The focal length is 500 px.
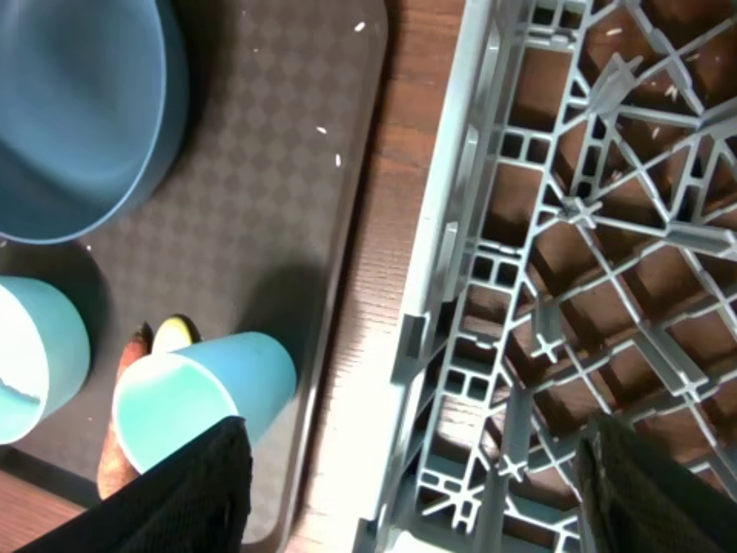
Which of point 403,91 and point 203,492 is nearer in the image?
point 203,492

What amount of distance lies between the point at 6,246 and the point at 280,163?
24.0 centimetres

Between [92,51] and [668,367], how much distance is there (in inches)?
15.82

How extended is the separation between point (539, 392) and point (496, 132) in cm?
14.8

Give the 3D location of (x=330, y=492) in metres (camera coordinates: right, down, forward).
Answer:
(-0.025, 0.146, 0.340)

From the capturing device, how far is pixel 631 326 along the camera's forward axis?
0.258m

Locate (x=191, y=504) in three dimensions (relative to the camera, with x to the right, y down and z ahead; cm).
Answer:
(-2.6, 3.3, 7.5)

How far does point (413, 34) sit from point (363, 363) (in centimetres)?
19.7

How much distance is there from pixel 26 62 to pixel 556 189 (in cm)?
36.7

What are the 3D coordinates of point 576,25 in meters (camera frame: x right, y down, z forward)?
(0.105, -0.126, 0.241)

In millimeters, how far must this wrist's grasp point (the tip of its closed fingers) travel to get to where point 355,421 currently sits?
239

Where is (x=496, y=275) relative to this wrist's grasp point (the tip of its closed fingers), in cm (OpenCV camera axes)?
(6.3, -3.5, 17.2)

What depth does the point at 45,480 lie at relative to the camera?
0.420 metres

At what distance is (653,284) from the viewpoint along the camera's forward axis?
25.3 centimetres

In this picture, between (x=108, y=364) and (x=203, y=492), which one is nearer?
(x=203, y=492)

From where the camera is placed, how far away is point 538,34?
245 millimetres

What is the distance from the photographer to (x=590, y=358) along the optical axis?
0.826 ft

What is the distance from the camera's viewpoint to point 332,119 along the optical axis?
11.75 inches

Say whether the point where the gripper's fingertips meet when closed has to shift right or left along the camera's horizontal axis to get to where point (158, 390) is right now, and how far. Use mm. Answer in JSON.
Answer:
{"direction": "left", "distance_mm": 125}

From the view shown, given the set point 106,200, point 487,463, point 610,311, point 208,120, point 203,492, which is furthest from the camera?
point 106,200

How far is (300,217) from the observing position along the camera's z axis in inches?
12.39

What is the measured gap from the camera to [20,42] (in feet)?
1.182

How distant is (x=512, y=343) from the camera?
0.918 ft

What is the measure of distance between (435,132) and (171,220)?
18.8cm

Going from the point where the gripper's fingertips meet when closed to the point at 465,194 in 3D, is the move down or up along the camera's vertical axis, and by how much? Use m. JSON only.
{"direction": "up", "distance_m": 0.071}

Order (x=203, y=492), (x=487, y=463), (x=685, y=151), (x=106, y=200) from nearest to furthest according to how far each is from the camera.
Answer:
(x=203, y=492)
(x=685, y=151)
(x=487, y=463)
(x=106, y=200)

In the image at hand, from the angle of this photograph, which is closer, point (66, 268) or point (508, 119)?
point (508, 119)
